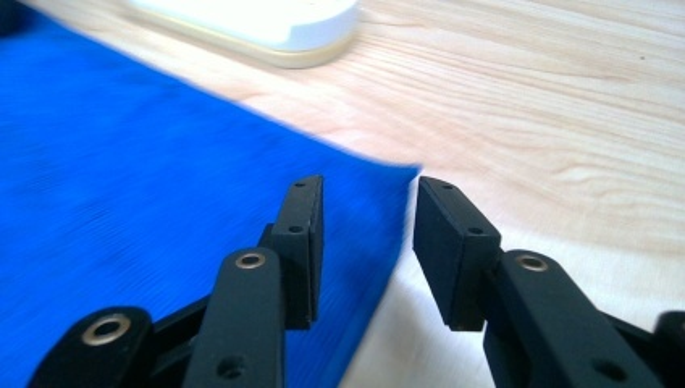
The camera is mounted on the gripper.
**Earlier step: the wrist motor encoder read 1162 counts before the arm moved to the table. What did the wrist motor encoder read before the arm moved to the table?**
The wrist motor encoder read 1162 counts.

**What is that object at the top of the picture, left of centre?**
It is a white object with rounded corners and a yellowish base, only partly in view.

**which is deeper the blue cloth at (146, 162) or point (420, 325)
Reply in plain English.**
The blue cloth at (146, 162).

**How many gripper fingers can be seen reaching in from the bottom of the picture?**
Two fingers.

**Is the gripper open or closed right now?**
It is open.

